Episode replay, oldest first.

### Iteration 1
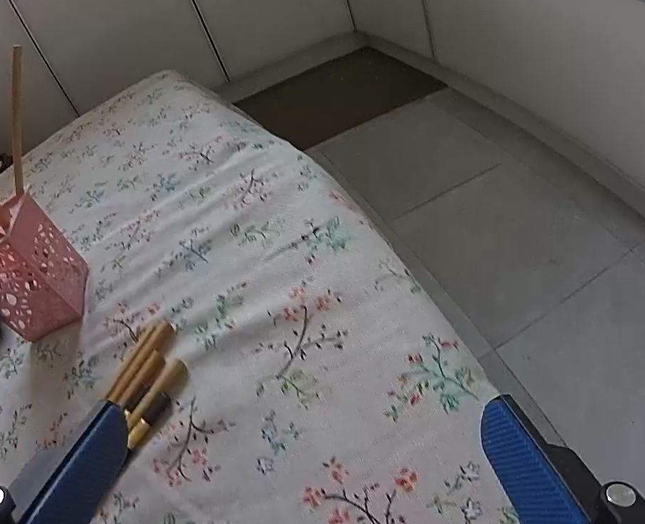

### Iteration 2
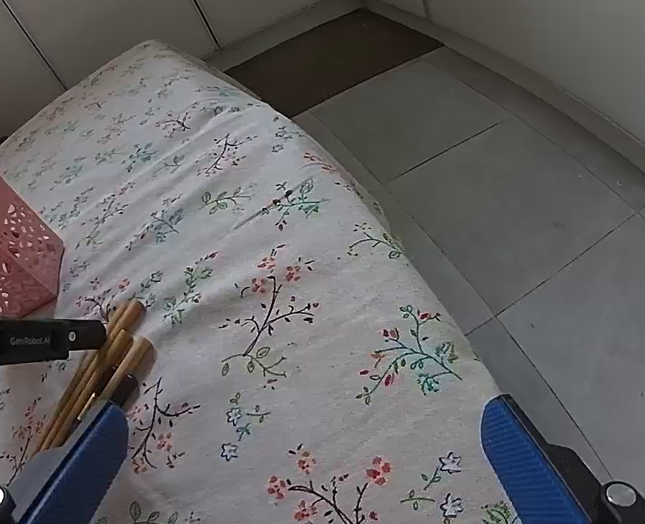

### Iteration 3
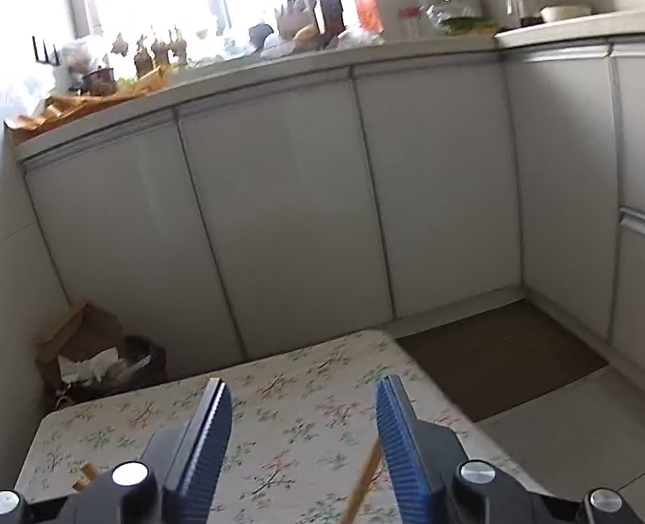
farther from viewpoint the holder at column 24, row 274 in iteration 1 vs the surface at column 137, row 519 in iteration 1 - The holder at column 24, row 274 in iteration 1

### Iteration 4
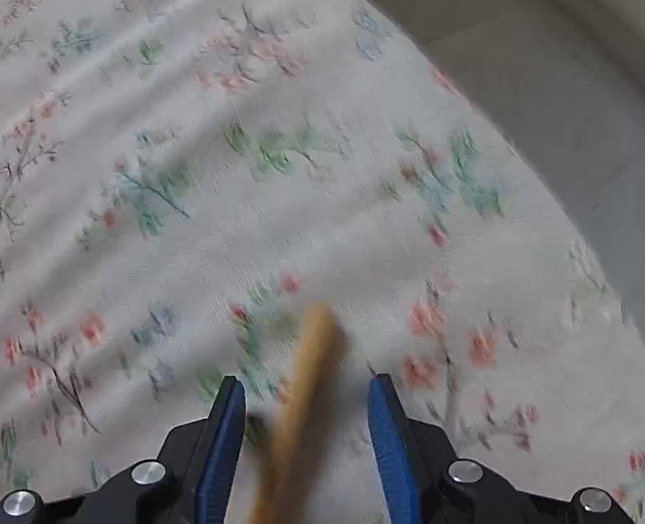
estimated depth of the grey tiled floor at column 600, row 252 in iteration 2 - 20.8 inches

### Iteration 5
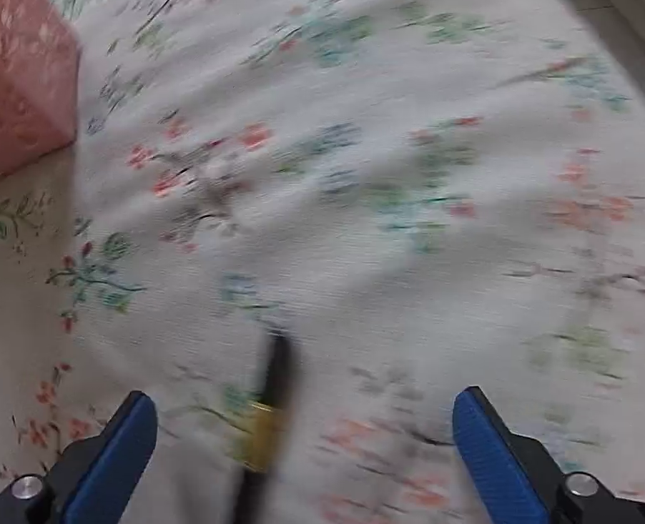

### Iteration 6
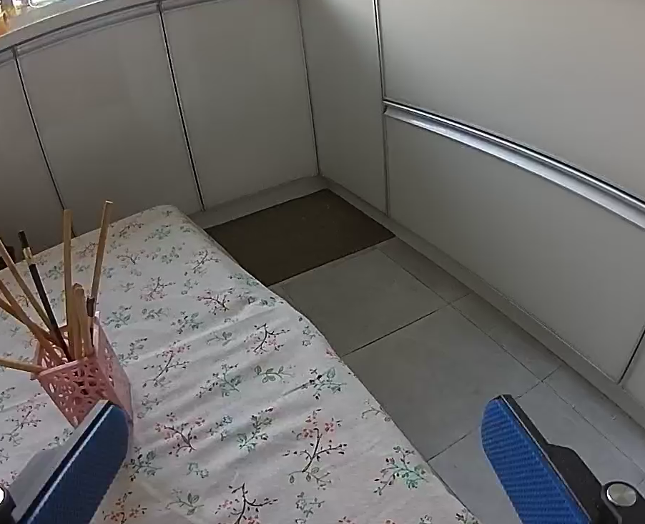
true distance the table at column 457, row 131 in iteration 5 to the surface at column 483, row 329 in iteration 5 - 2.7 inches
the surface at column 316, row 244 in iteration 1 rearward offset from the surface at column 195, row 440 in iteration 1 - 2.9 inches
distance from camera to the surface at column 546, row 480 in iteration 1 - 2.9 inches
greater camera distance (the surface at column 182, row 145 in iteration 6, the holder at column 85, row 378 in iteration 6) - The surface at column 182, row 145 in iteration 6
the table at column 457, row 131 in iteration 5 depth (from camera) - 5.6 inches
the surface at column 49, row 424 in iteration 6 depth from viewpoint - 16.3 inches
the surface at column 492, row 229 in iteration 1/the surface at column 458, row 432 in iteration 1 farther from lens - The surface at column 492, row 229 in iteration 1
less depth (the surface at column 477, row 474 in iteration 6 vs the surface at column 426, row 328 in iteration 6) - The surface at column 477, row 474 in iteration 6
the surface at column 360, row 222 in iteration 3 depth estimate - 41.4 inches
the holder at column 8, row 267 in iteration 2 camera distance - 10.8 inches
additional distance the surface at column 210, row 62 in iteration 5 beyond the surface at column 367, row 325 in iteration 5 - 1.3 inches
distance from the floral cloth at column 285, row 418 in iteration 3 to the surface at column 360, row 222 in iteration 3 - 23.9 inches
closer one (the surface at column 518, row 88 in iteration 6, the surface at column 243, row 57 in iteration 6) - The surface at column 518, row 88 in iteration 6
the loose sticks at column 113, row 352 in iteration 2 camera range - 9.8 inches
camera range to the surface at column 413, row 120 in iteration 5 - 5.7 inches
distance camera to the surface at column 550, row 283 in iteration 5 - 5.0 inches
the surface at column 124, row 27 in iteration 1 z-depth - 35.9 inches
